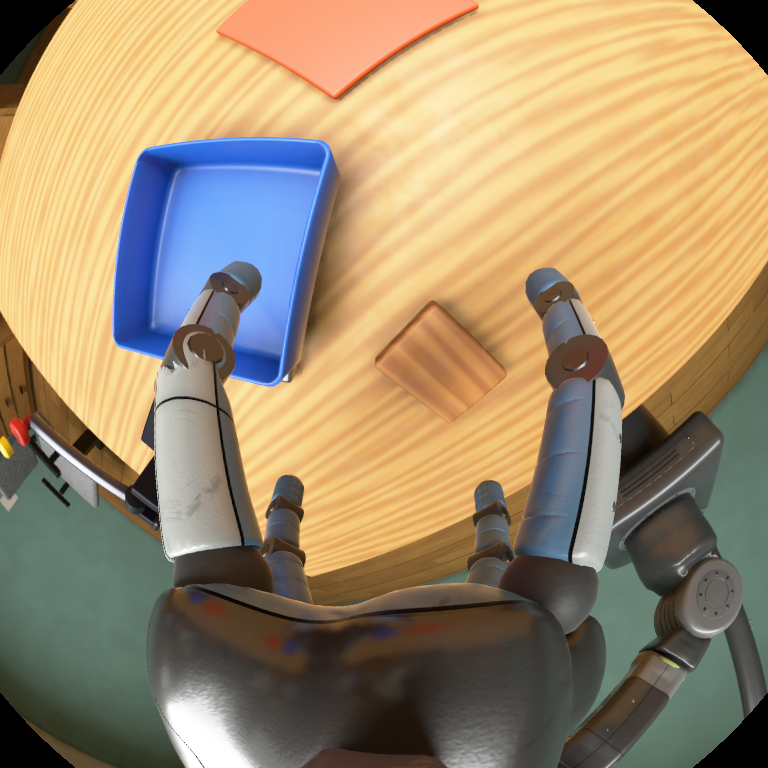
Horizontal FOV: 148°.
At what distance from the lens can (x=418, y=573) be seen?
2.143 meters

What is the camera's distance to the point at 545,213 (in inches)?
6.93

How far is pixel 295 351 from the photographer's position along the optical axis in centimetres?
18.9

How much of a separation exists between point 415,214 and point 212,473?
0.666 ft

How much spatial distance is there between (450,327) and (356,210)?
110 millimetres

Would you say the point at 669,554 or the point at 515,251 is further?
the point at 669,554

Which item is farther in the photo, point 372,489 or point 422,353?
point 372,489

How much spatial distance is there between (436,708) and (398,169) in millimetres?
235

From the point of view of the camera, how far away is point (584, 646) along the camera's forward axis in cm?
3.0

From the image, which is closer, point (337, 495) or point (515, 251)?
point (515, 251)

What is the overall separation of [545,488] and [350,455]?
0.277 m

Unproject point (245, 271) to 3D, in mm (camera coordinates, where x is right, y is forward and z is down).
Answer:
(-51, 96, -41)

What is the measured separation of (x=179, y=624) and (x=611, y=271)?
0.309 metres

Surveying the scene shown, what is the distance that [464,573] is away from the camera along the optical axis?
2.096 metres

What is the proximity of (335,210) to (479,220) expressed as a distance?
0.104 meters

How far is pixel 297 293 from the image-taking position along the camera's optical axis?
15.7 cm

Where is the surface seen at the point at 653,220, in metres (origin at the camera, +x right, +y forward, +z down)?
(0.244, 0.159, -0.148)

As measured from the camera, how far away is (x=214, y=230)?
6.97 inches

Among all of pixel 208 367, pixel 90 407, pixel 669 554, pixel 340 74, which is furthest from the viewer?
pixel 90 407

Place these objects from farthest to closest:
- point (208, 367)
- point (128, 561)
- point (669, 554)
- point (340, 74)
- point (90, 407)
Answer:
point (128, 561) > point (90, 407) > point (669, 554) > point (340, 74) > point (208, 367)

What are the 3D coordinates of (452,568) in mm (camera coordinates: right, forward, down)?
(567, 2087, 1527)

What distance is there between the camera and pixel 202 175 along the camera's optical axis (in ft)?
0.525

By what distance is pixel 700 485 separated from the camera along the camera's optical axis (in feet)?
0.846
